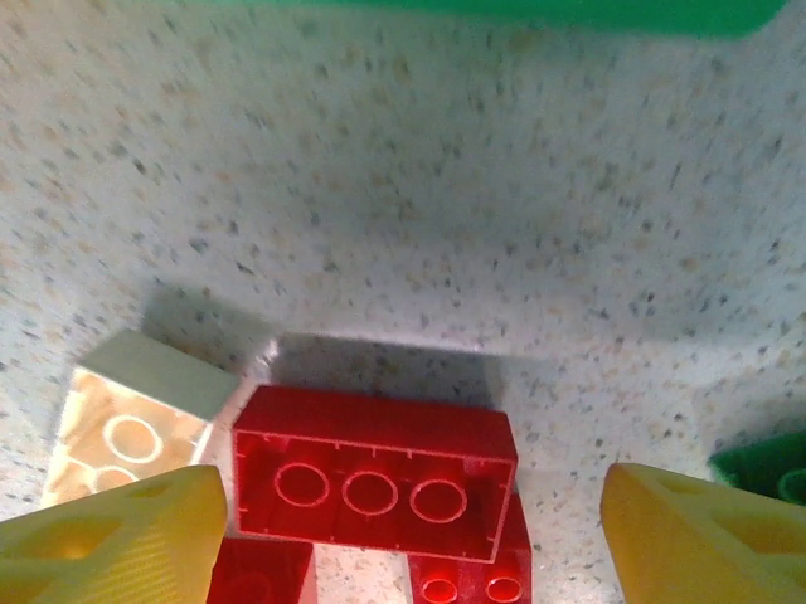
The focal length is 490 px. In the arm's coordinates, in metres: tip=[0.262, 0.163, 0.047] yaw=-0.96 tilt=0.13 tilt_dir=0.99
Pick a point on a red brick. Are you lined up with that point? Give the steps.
Red brick: at (374, 472)
Going straight down, the gripper lands at: (416, 424)
Offset right in the picture ~ -0.009 m
Offset up in the picture ~ -0.010 m
Picture right, in the arm's axes = (cos(yaw), sin(yaw)) = (cos(-0.96), sin(-0.96)) = (0.574, -0.819)
Picture up, in the arm's axes = (-sin(yaw), cos(yaw)) = (0.819, 0.574)
Move = offset right * picture right + offset up * picture up = -0.009 * (0.574, -0.819) + (-0.010) * (0.819, 0.574) = (-0.013, 0.002) m
Goal = tip + move = (0.262, 0.163) + (-0.013, 0.002) = (0.249, 0.165) m
Distance to move = sqrt((-0.013)**2 + 0.002**2) = 0.013 m
Lined up (within 0.02 m)? 0.013 < 0.02, so yes
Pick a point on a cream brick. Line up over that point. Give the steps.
Cream brick: at (127, 422)
Going straight down, the gripper lands at: (416, 424)
Offset right in the picture ~ -0.065 m
Offset up in the picture ~ 0.003 m
Picture right, in the arm's axes = (cos(yaw), sin(yaw)) = (cos(-0.96), sin(-0.96)) = (0.574, -0.819)
Picture up, in the arm's axes = (-sin(yaw), cos(yaw)) = (0.819, 0.574)
Move = offset right * picture right + offset up * picture up = -0.065 * (0.574, -0.819) + 0.003 * (0.819, 0.574) = (-0.035, 0.055) m
Goal = tip + move = (0.262, 0.163) + (-0.035, 0.055) = (0.227, 0.218) m
Distance to move = sqrt((-0.035)**2 + 0.055**2) = 0.065 m
Already lined up (within 0.02 m)? 0.065 >= 0.02, so no
